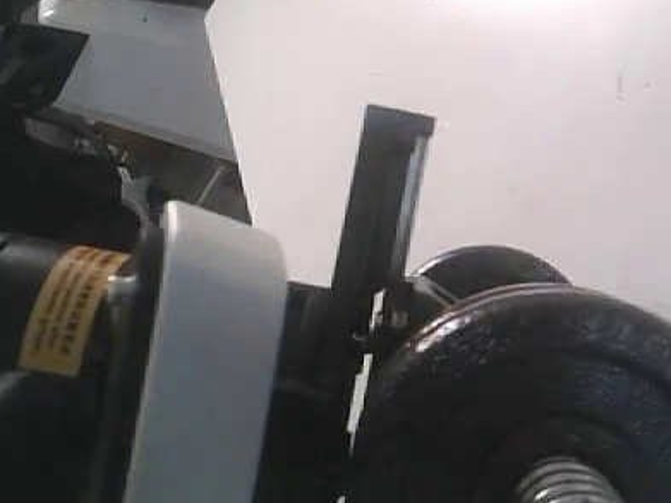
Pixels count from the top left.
pixel column 36, row 464 further from lens than pixel column 501, row 64
Yes or no?
no

pixel column 616, row 155 further from lens than pixel column 313, row 148
Yes or no?
no

pixel column 244, row 71 further from lens than pixel column 405, row 78
Yes or no?
yes

Determine the distance from pixel column 644, row 91 to pixel column 405, row 78. Measure in inches. Leave out the unit.
5.9

Please report the distance between the lens and pixel column 644, row 91. Measure in inches. Leave out the unit.
11.5

